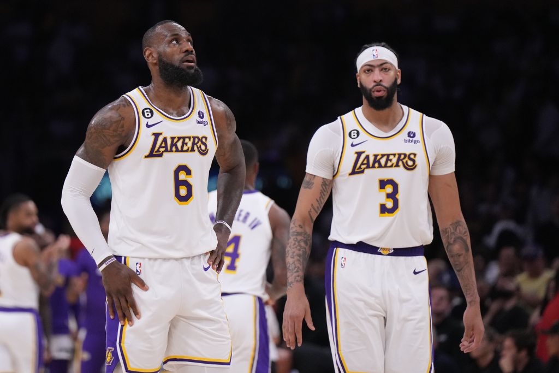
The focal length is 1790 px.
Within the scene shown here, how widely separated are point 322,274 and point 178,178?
13.4 metres

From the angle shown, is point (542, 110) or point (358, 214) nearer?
point (358, 214)

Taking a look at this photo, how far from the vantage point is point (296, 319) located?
1016 cm

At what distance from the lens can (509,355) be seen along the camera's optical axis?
15.0 metres

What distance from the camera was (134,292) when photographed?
955 cm

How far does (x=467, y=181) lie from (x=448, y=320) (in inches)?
310

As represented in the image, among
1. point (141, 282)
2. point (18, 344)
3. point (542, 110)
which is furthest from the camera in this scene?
point (542, 110)

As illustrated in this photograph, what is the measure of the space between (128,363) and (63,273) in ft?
42.3

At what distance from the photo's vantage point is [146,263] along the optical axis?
9.65m

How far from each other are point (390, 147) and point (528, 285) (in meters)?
9.36

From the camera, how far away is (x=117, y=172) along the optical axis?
32.1 ft

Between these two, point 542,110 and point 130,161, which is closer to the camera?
point 130,161

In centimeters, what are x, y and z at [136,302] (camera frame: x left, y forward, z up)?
(76, 952, -62)

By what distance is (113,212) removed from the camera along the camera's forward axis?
391 inches

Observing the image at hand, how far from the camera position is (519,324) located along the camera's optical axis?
17062mm

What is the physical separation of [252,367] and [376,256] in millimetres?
2442

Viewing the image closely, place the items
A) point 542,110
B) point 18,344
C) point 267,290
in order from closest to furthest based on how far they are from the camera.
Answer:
point 267,290
point 18,344
point 542,110

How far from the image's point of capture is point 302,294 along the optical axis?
10.5 metres

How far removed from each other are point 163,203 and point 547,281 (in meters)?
10.3

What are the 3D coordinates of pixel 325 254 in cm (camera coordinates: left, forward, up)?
(-60, 2358, -90)

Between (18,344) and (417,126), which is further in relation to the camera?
(18,344)

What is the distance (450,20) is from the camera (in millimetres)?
31547

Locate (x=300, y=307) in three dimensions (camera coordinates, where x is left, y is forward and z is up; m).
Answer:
(-0.12, 10.29, -0.70)
